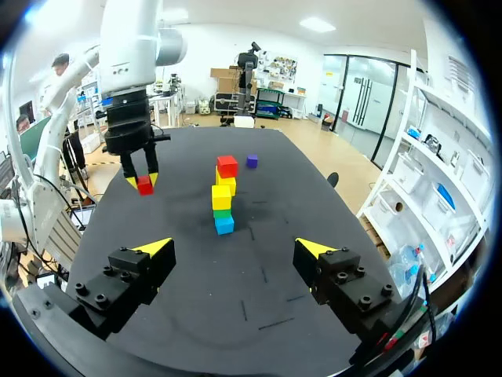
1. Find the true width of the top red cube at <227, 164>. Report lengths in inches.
1.4 inches
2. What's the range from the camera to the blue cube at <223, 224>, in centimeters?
29.2 centimeters
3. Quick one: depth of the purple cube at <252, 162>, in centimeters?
50.1 centimeters
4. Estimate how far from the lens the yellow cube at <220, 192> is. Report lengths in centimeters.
27.0 centimeters
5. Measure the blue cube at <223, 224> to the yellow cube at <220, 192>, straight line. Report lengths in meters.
0.063 meters
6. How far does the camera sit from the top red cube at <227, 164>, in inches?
11.3 inches
